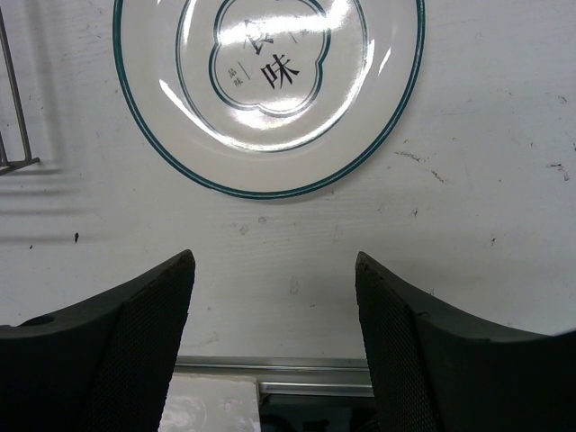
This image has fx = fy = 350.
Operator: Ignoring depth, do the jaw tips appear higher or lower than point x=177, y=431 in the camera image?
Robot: higher
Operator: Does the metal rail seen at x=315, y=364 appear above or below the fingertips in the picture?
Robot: below
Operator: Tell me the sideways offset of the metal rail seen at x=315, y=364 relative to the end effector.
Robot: 26 mm right
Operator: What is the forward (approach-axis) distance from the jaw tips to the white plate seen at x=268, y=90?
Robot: 116 mm
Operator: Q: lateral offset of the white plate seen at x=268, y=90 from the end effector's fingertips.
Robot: 6 mm left
